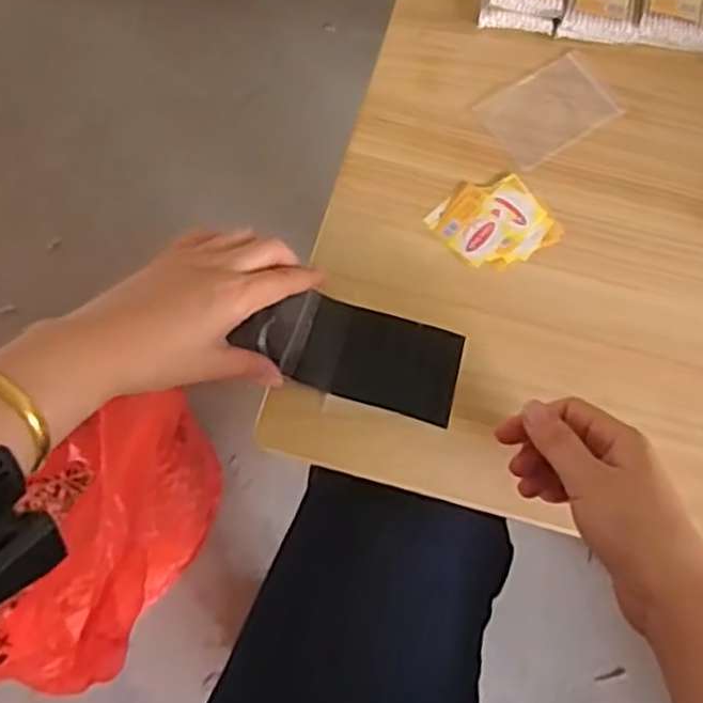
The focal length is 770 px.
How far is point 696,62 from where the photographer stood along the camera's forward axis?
0.563 m

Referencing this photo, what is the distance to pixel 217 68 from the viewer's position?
3.777 feet

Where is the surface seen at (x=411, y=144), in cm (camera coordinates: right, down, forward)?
(4.6, -15.6, 56.2)

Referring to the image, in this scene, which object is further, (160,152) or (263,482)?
(160,152)

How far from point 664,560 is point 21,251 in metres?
0.988

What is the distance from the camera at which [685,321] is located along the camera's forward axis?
20.30 inches

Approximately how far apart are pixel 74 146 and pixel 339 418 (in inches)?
32.02

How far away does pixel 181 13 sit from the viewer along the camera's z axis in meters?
1.157

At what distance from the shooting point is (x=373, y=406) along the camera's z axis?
52.5 cm

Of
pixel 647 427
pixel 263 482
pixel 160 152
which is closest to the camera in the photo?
pixel 647 427

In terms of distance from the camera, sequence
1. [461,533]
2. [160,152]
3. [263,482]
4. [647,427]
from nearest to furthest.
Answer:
[647,427], [461,533], [263,482], [160,152]

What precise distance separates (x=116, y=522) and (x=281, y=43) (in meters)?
0.763

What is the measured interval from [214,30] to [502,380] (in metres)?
0.878

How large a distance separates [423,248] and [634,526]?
0.246 meters

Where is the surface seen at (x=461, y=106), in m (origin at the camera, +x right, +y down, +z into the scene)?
(0.084, -0.188, 0.564)

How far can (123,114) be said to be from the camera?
114.4 cm

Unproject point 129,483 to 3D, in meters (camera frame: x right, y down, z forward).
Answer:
(-0.199, 0.114, 0.747)

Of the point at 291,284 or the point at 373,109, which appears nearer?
the point at 291,284

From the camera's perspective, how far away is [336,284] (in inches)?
21.13

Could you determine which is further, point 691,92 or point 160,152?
point 160,152

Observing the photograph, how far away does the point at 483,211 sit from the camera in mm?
547

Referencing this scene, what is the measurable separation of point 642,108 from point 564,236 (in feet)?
0.412

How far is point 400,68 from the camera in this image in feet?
1.890
